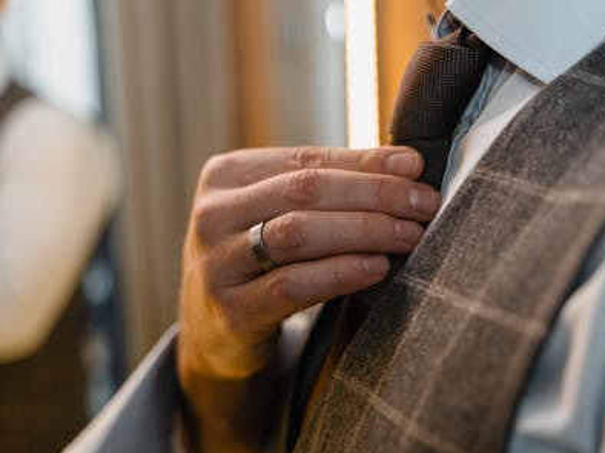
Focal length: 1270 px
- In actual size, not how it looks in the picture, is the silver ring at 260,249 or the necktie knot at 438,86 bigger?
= necktie knot
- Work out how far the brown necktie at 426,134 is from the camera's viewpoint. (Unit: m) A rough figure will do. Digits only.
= 0.53
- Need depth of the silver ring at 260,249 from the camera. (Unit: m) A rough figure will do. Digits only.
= 0.54
